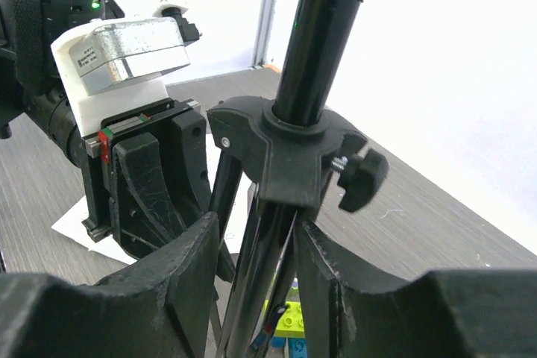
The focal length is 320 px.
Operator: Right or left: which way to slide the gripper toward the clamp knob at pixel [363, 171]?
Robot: right
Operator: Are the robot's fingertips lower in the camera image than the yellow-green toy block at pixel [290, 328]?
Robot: No.
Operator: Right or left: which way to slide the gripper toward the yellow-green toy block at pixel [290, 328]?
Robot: right
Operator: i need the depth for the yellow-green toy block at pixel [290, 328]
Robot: 32.9 centimetres from the camera.
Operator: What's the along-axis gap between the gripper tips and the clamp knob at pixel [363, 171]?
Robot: The clamp knob at pixel [363, 171]: 0.5 centimetres.
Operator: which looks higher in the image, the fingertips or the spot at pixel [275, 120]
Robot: The spot at pixel [275, 120] is higher in the image.
